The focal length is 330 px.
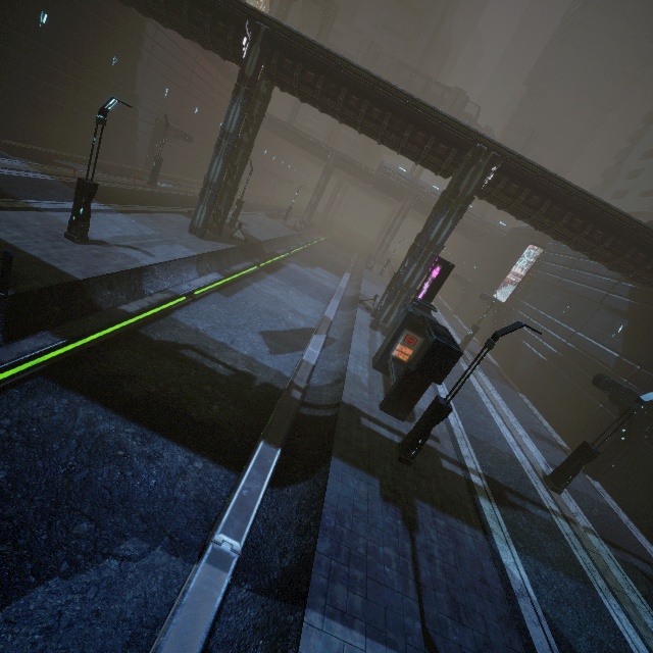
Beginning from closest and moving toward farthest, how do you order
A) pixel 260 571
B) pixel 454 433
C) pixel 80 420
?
1. pixel 260 571
2. pixel 80 420
3. pixel 454 433

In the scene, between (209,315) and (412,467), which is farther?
(209,315)

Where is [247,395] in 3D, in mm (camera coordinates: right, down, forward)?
(-2842, 2475, 11734)

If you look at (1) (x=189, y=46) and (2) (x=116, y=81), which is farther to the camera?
(1) (x=189, y=46)

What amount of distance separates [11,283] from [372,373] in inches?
527

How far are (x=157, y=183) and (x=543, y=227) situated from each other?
31032 mm

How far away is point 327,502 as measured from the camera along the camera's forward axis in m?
7.91

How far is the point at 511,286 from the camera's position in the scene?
35.8m

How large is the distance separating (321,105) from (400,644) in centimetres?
2247

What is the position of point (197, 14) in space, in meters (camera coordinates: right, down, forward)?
(-6.79, -16.41, 17.19)

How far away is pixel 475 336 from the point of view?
124 ft

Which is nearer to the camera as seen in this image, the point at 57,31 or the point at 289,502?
the point at 289,502

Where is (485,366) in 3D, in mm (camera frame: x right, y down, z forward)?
(13341, 3389, 27453)

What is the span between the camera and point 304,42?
1686 centimetres

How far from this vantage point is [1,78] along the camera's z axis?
61.2 ft

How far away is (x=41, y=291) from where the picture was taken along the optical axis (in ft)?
32.4

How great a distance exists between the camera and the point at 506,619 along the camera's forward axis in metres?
7.42

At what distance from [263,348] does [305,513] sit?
8.41 meters

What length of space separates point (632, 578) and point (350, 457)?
35.4 ft

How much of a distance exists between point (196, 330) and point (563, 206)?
20.0 m

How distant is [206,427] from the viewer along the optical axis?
379 inches

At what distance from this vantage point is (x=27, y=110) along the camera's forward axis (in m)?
20.8

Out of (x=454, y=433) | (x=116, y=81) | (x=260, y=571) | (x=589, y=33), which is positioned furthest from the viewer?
(x=589, y=33)
